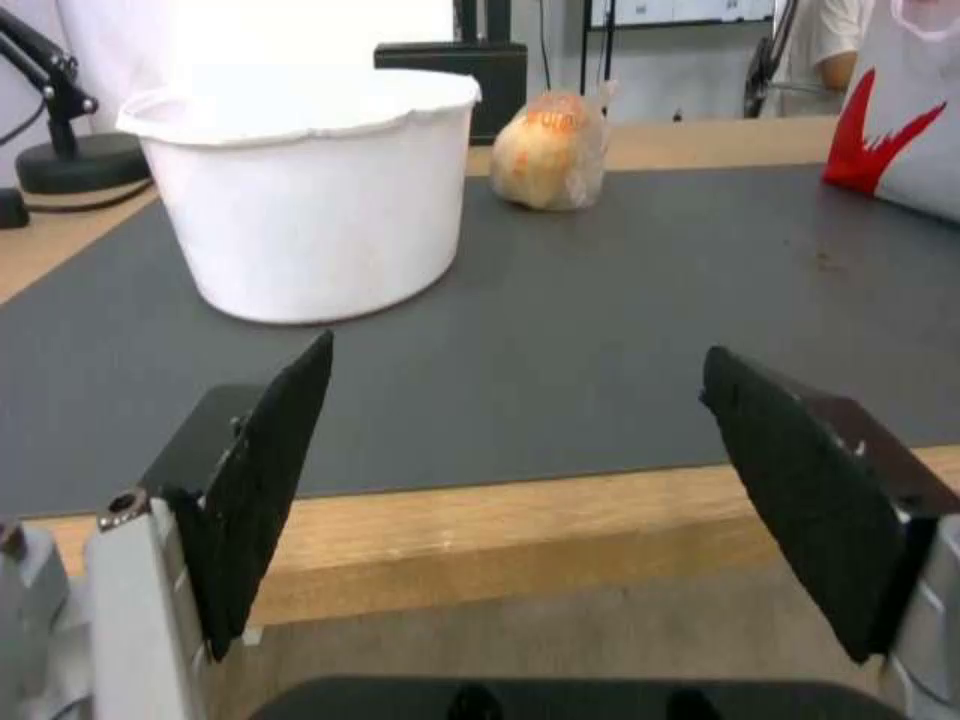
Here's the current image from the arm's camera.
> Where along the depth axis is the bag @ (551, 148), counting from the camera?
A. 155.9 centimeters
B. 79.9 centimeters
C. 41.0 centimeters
C
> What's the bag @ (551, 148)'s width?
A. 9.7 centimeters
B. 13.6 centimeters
A
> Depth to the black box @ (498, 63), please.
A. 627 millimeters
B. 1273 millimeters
A
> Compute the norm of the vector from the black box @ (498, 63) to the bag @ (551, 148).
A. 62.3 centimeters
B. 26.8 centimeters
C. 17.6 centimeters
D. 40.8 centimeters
B
